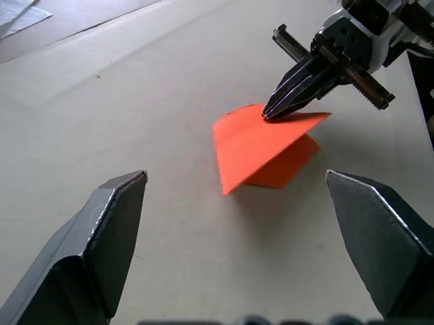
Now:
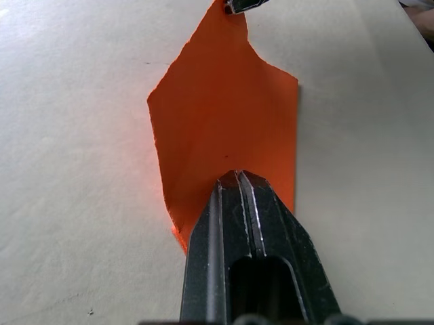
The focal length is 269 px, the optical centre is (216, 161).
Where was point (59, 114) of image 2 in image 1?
[202, 143]
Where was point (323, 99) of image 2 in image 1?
[347, 173]
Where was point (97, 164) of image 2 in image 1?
[220, 175]
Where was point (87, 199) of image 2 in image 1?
[215, 191]
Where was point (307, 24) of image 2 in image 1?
[350, 120]
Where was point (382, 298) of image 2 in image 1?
[352, 282]
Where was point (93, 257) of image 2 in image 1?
[218, 218]
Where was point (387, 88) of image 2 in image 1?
[392, 176]
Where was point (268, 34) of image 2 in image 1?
[323, 122]
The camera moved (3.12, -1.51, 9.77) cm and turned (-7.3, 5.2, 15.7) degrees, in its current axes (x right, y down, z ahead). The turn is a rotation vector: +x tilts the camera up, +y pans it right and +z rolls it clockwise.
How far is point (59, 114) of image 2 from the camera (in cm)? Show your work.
In image 1: (202, 143)
Lens distortion: small
Without the rotation = (202, 143) rotated by (7.3, -5.2, -15.7) degrees = (168, 116)
Disparity in x = 168 - 59 = 109 px
Pixels from centre = 168 - 216 = -48 px
Depth = (focal length * move right - pixels from centre * move ahead) / disparity = (269 * 3.12 - (-48) * 9.77) / 109 = (839.28 - (-468.96)) / 109 = 1308.24 / 109 = 12.0 cm
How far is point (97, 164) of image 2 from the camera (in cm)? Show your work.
In image 1: (220, 175)
Lens distortion: small
Without the rotation = (220, 175) rotated by (7.3, -5.2, -15.7) degrees = (195, 143)
Disparity in x = 195 - 97 = 98 px
Pixels from centre = 195 - 216 = -21 px
Depth = (focal length * move right - pixels from centre * move ahead) / disparity = (269 * 3.12 - (-21) * 9.77) / 98 = (839.28 - (-205.17)) / 98 = 1044.45 / 98 = 10.7 cm
